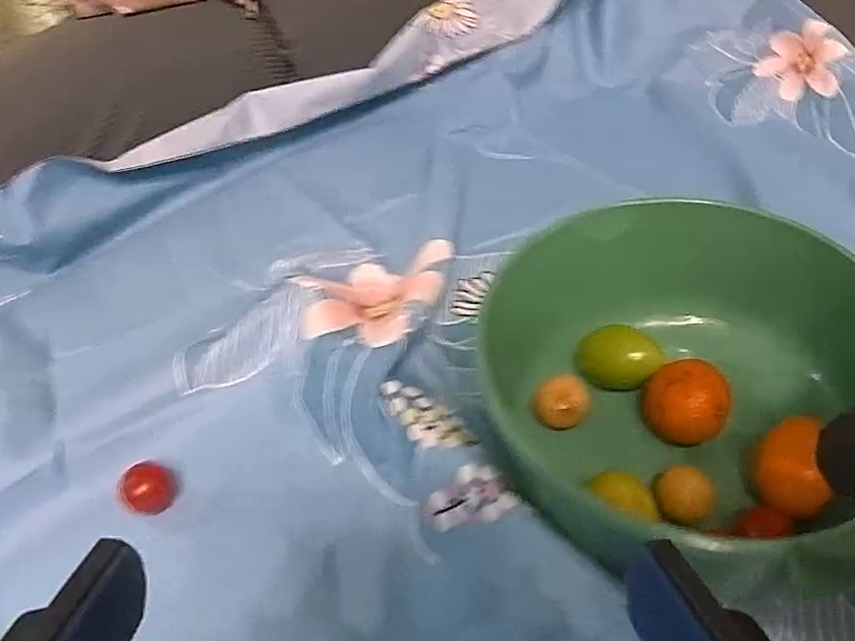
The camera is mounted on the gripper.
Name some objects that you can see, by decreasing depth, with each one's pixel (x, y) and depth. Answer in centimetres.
1. red cherry tomato: [146, 487]; 29.8 cm
2. green lime: [616, 356]; 29.5 cm
3. small yellow-brown fruit: [562, 401]; 28.8 cm
4. orange tangerine: [686, 402]; 25.9 cm
5. green lime: [626, 492]; 23.6 cm
6. small yellow-brown fruit: [684, 496]; 23.5 cm
7. orange tangerine: [785, 473]; 22.2 cm
8. red cherry tomato: [760, 521]; 22.2 cm

